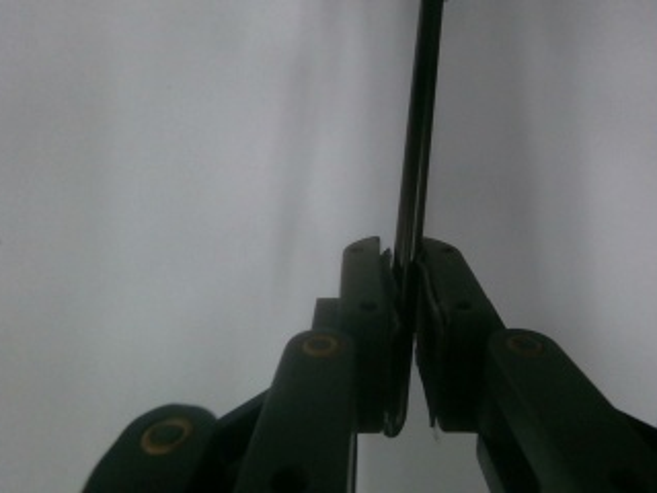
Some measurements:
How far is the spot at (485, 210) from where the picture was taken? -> 0.152 m
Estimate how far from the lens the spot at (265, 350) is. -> 0.143 m
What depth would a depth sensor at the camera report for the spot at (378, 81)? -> 0.157 m
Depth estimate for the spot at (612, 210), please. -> 0.154 m
